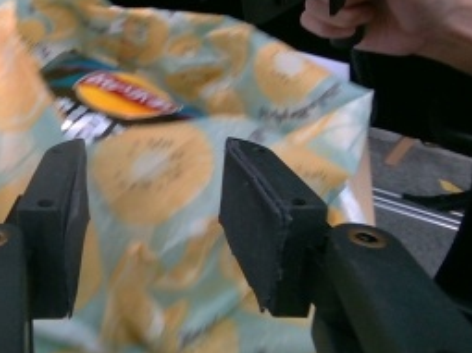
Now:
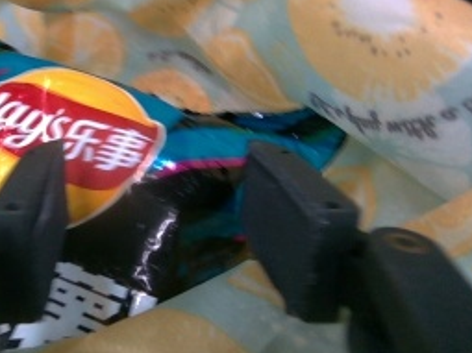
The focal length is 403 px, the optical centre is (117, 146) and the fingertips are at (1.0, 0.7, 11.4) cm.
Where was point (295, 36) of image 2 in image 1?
[255, 80]
